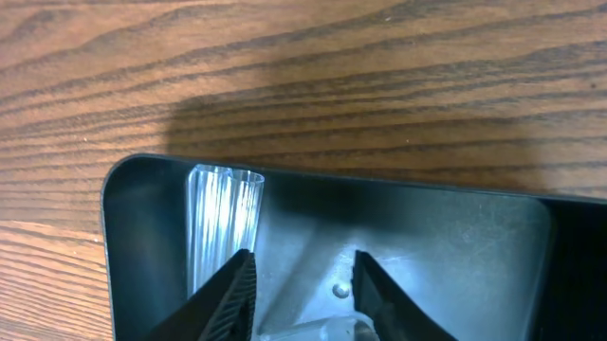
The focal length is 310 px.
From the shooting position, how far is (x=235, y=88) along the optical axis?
145mm

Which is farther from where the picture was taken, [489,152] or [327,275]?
[327,275]

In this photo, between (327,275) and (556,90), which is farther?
(327,275)

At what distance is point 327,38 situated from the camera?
5.21 inches

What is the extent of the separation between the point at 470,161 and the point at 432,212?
27mm

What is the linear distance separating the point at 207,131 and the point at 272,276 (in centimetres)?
7.9

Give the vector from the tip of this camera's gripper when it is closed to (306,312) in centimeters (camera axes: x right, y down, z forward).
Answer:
(0.1, 4.0, 5.6)

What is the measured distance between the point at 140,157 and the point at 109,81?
0.235 feet

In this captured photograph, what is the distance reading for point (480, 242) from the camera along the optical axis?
131mm

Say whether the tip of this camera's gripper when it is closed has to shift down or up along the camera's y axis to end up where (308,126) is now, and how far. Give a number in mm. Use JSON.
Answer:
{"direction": "up", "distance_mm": 50}

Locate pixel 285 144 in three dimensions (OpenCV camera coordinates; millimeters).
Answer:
(-9, -14, 145)

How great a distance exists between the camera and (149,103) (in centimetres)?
15.7

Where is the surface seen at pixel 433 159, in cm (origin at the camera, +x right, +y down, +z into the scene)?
(5.5, -0.6, 13.1)

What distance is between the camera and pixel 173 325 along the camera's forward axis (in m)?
0.063

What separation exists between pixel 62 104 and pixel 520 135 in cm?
22.6

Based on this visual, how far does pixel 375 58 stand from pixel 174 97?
9.7cm

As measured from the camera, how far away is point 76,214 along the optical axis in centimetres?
18.1

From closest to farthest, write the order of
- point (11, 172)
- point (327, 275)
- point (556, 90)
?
point (556, 90), point (327, 275), point (11, 172)

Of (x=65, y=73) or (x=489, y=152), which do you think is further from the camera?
(x=65, y=73)

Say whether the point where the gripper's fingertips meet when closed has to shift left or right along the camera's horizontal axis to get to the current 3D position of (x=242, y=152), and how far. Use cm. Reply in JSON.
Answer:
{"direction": "left", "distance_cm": 3.0}

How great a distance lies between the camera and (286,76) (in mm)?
139

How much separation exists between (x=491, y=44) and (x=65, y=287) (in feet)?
0.869

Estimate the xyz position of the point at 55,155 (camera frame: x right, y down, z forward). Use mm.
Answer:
(-144, -10, 177)

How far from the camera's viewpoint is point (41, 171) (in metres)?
0.182

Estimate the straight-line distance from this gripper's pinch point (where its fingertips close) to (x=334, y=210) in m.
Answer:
0.050

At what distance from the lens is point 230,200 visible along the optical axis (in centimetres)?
15.3

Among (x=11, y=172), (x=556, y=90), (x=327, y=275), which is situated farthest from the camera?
(x=11, y=172)
